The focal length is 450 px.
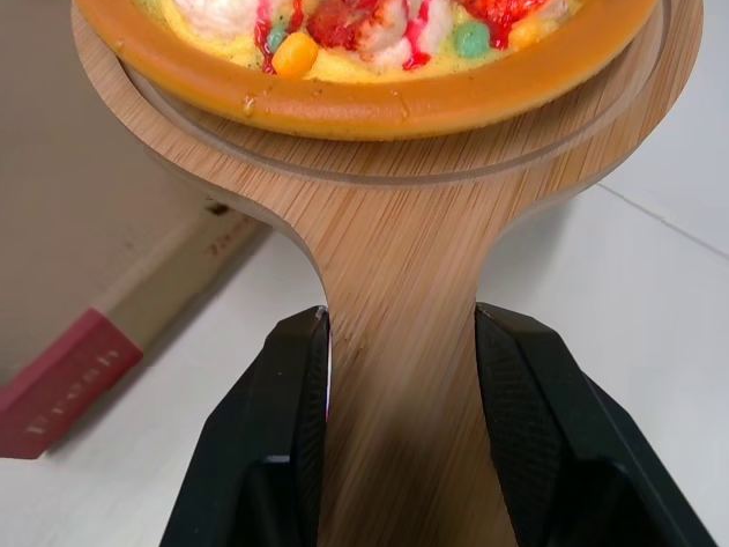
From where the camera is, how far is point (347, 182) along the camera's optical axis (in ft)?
0.365

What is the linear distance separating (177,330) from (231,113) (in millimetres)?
110

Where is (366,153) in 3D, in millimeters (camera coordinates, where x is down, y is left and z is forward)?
(-30, -1, 112)

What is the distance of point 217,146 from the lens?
11.6 centimetres

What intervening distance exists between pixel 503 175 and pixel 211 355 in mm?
133

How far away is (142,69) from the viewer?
0.112 m

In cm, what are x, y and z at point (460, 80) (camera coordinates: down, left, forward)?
(-4.2, -2.1, 9.9)

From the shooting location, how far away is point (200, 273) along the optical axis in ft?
0.587

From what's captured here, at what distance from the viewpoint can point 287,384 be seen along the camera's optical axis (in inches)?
2.66

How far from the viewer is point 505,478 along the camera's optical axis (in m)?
0.075

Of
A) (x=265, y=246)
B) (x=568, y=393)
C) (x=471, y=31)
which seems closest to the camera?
(x=568, y=393)

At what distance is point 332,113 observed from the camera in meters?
0.097

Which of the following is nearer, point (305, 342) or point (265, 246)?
point (305, 342)

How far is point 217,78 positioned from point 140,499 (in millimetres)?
143

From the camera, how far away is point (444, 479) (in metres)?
0.084

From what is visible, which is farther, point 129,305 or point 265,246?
point 265,246

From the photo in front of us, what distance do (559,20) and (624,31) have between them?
1.7cm

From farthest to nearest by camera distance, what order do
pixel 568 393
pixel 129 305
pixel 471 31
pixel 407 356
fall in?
pixel 129 305 → pixel 471 31 → pixel 407 356 → pixel 568 393

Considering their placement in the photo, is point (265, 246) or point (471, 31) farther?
point (265, 246)

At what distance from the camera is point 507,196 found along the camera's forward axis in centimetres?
10.9

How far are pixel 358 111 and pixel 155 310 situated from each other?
113 millimetres

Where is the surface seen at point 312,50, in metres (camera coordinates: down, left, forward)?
(-0.057, 0.013, 0.116)

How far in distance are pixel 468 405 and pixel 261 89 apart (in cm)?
8.0
